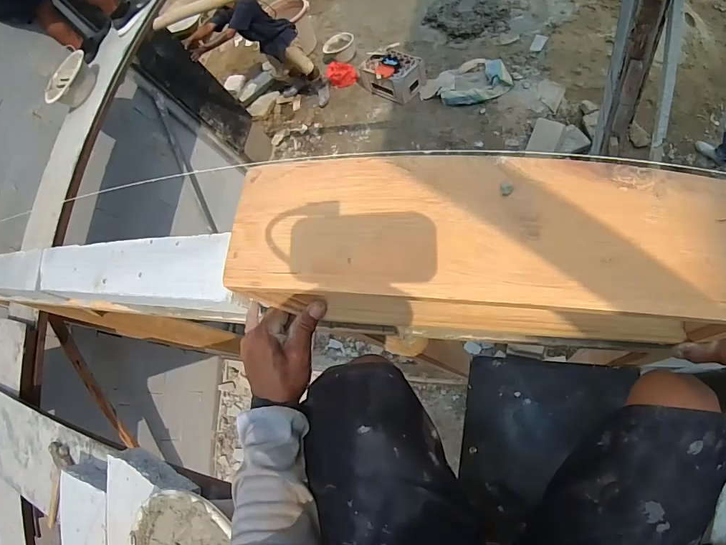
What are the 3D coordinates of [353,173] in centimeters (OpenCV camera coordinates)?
(-0.9, -7.7, 34.0)

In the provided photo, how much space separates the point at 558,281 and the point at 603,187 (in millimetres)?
79

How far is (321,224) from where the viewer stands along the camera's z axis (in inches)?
13.34

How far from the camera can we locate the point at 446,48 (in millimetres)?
3478

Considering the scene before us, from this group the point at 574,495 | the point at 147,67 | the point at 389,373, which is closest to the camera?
the point at 574,495

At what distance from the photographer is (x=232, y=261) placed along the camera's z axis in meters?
0.361

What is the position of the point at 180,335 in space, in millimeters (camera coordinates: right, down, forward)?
(-840, 258, 1872)

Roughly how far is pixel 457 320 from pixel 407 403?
10.0cm

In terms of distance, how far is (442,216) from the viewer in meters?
0.307

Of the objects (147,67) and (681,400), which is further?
(147,67)

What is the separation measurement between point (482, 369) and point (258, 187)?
1.730 feet

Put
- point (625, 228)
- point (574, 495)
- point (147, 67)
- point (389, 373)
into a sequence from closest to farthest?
point (625, 228), point (574, 495), point (389, 373), point (147, 67)

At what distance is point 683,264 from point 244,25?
308.1 cm

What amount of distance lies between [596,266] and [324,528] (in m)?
0.351

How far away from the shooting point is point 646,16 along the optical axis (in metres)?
1.148

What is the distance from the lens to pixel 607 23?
2956mm

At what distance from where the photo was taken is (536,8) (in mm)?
3366

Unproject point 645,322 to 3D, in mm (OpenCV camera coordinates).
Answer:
(264, 43, 354)

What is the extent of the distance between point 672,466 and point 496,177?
0.281 metres

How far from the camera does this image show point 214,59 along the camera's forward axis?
470.5cm

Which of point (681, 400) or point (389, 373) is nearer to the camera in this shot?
point (681, 400)

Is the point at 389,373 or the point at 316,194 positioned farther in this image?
the point at 389,373

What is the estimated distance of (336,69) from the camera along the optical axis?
3.511 metres
